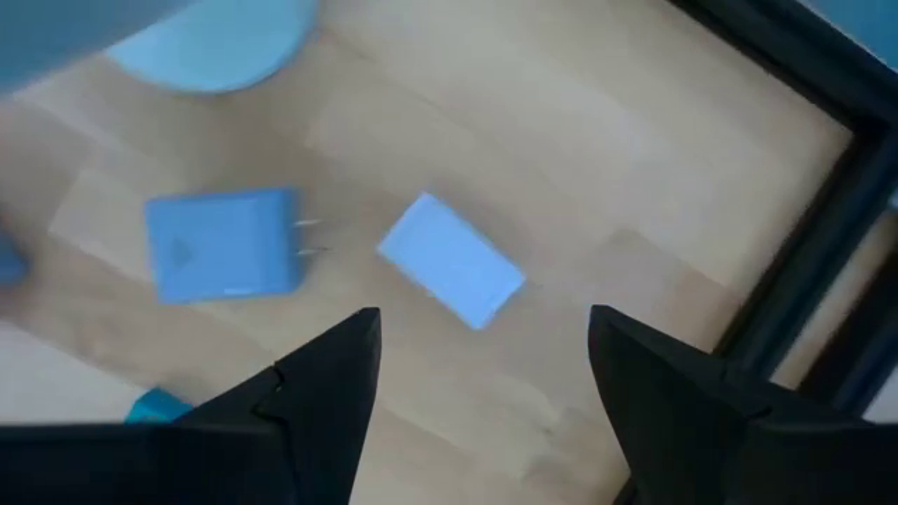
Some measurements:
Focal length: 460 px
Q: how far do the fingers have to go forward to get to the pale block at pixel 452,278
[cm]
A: 9.6
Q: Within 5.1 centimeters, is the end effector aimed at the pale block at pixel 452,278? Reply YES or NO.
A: YES.
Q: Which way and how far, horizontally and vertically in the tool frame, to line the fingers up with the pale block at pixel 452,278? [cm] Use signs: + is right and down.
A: [-0.8, 3.1]
